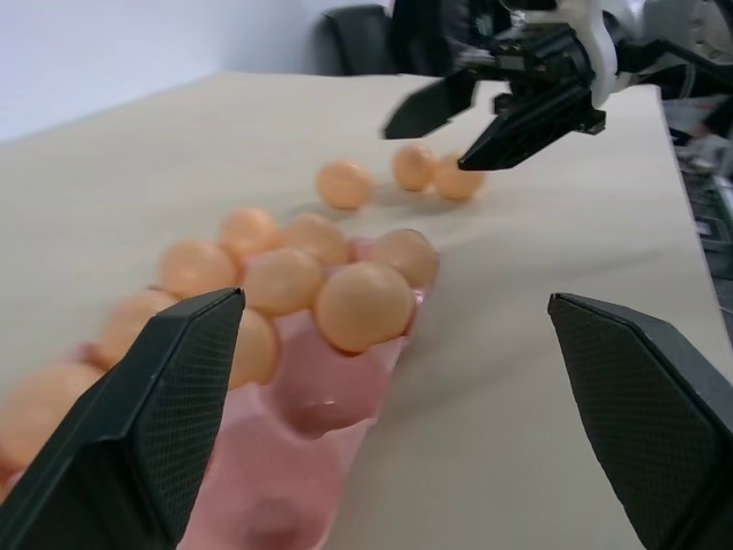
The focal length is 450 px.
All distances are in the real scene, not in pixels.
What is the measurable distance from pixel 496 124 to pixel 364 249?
0.107 metres

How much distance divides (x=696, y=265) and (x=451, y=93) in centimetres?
20.0

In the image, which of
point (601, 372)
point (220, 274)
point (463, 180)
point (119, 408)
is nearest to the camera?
point (119, 408)

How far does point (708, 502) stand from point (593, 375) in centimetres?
2.9

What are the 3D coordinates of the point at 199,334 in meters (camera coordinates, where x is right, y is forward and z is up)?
(-0.028, 0.077, -0.010)

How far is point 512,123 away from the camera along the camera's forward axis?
0.264 m

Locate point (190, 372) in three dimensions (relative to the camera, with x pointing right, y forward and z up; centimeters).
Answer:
(-2.8, 7.2, -1.5)

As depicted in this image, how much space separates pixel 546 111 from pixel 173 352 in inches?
10.24

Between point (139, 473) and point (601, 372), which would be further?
point (601, 372)

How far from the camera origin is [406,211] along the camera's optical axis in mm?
380

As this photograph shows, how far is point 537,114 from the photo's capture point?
262 mm

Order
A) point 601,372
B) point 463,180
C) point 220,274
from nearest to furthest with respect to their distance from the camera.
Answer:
point 601,372 → point 220,274 → point 463,180

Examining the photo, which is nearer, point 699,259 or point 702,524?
point 702,524

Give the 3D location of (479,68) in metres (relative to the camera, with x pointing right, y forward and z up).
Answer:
(0.073, 0.291, 0.136)

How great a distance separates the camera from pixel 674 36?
0.260 meters

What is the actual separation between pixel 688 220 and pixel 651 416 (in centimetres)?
35.2

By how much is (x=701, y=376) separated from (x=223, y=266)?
0.223m

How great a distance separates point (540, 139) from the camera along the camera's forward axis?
0.275 m

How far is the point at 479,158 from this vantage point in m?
0.266

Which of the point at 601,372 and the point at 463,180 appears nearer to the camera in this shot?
the point at 601,372

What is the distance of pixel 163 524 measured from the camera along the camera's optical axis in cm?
6.5

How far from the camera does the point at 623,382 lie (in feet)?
0.247

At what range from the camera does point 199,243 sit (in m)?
0.251
